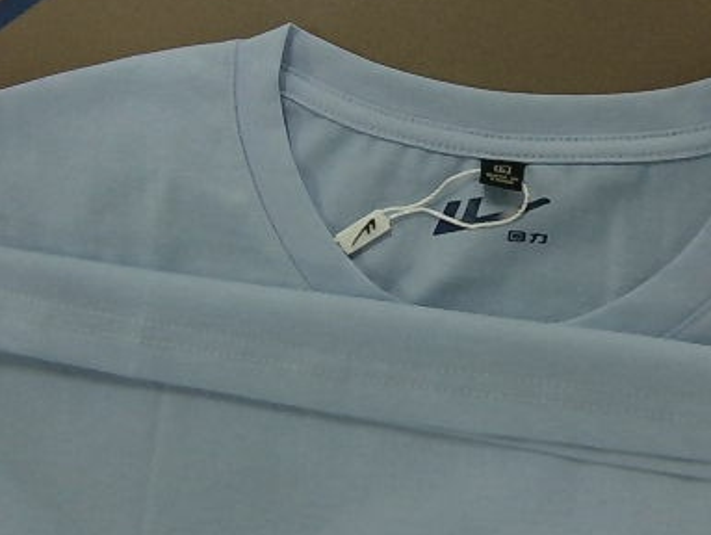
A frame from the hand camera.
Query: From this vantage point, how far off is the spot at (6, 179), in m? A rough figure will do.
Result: about 0.31 metres
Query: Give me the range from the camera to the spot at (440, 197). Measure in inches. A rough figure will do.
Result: about 12 inches
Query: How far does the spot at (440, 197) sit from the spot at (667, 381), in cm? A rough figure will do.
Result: about 10 centimetres
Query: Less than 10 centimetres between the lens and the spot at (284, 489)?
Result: no
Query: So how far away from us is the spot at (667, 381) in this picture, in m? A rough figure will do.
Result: about 0.28 metres
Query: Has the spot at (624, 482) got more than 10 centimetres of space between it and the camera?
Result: yes
